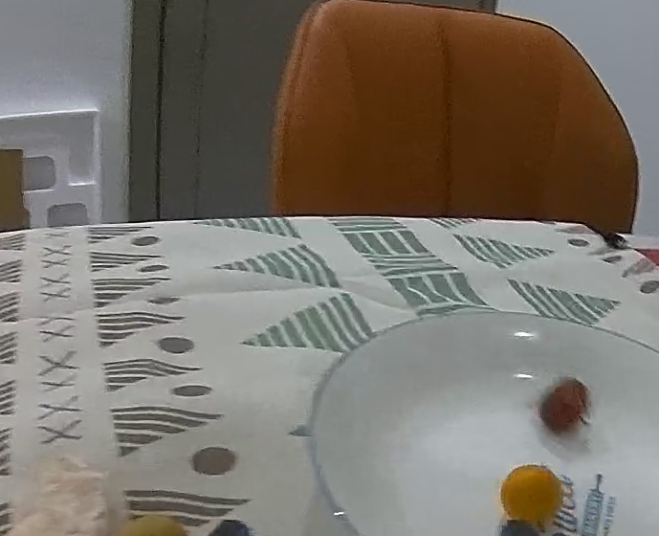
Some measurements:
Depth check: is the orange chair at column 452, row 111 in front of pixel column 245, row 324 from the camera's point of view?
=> No.
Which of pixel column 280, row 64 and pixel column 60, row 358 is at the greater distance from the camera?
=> pixel column 280, row 64
